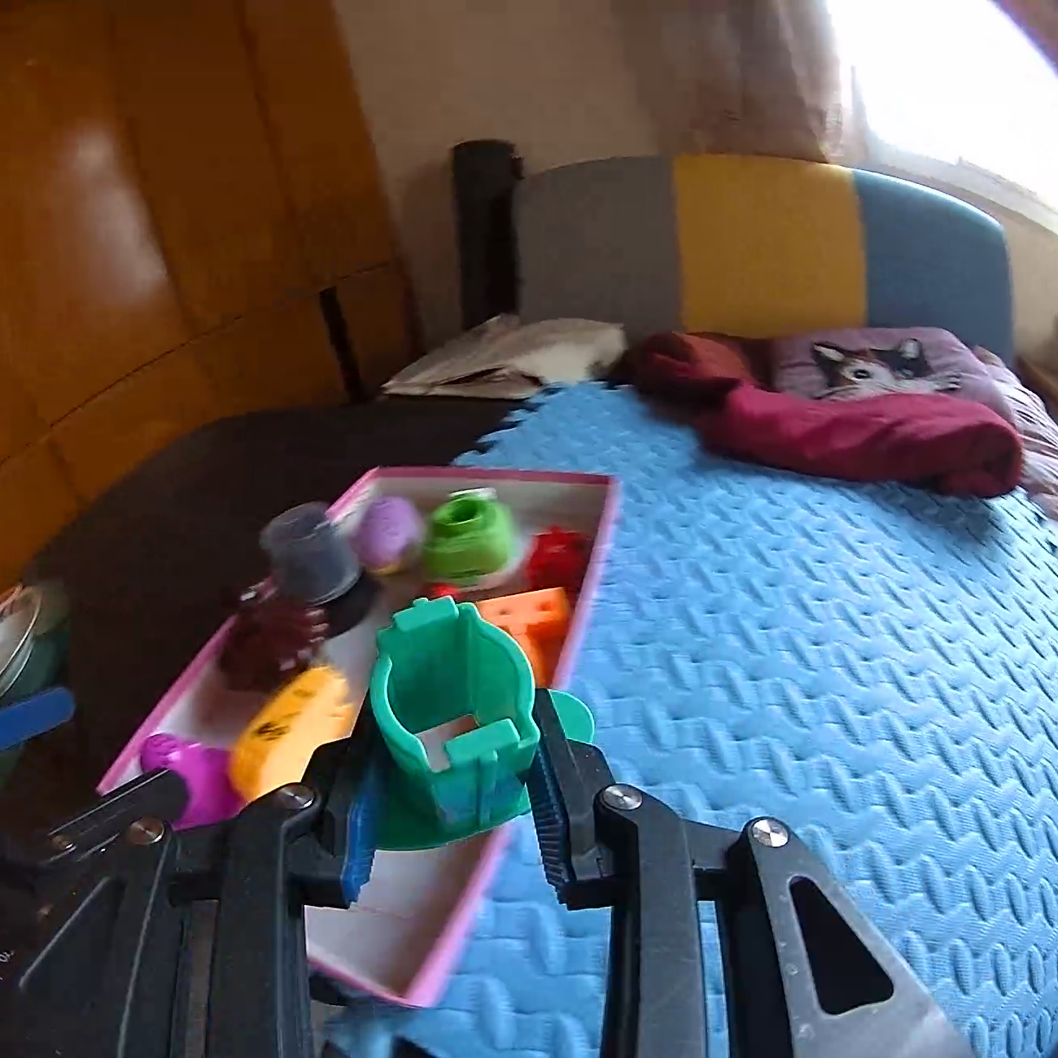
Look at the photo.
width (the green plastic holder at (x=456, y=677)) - 2.8 cm
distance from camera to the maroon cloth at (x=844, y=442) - 29.4 cm
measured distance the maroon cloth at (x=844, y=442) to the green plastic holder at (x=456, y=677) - 37.6 cm
